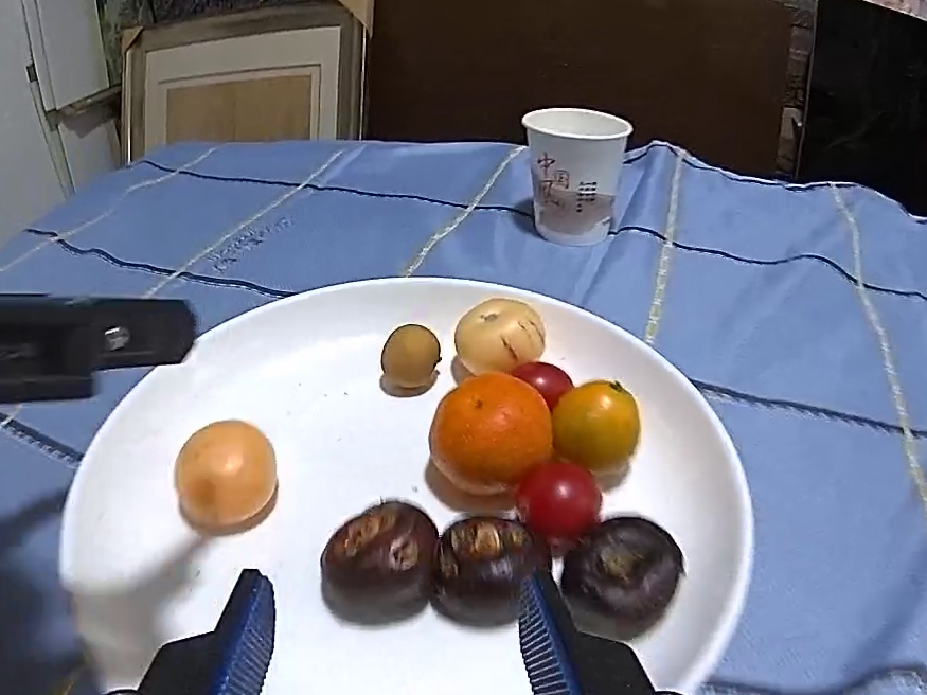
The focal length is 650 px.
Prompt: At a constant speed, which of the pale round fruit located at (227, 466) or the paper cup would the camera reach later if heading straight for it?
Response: the paper cup

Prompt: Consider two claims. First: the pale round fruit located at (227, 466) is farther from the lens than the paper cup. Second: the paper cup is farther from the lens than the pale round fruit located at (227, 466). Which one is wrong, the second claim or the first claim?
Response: the first claim

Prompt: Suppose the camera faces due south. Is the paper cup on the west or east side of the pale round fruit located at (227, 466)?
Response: west

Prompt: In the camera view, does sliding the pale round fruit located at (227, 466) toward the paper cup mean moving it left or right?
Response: right

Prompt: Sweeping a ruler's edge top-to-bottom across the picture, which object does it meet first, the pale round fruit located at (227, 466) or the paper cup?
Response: the paper cup

